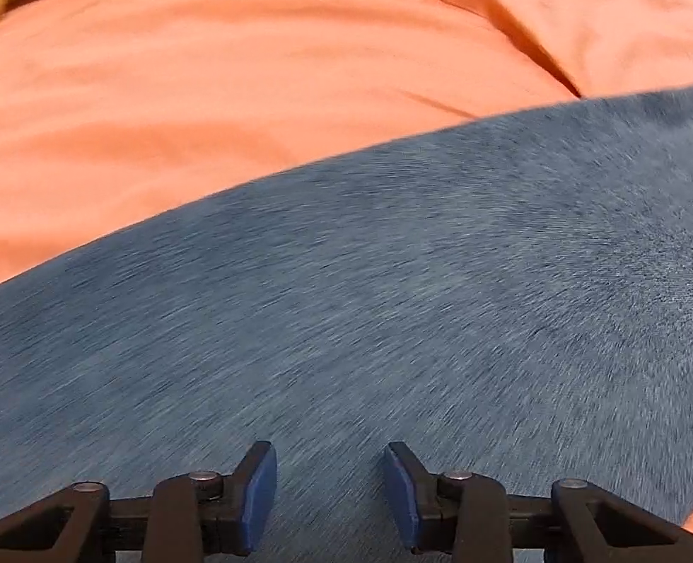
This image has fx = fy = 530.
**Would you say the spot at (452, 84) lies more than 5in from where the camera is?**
Yes

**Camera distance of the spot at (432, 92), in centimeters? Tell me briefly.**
Relative to the camera, the spot at (432, 92) sits at a depth of 29.9cm.

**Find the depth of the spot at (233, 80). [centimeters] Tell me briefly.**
Relative to the camera, the spot at (233, 80) sits at a depth of 30.6cm.

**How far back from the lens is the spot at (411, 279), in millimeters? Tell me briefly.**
Relative to the camera, the spot at (411, 279) sits at a depth of 204mm.

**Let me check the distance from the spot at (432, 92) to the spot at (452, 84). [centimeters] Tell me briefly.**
Measured in 3D, the distance from the spot at (432, 92) to the spot at (452, 84) is 1.7cm.

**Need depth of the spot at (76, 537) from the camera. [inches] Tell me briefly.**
The distance between the lens and the spot at (76, 537) is 2.8in.

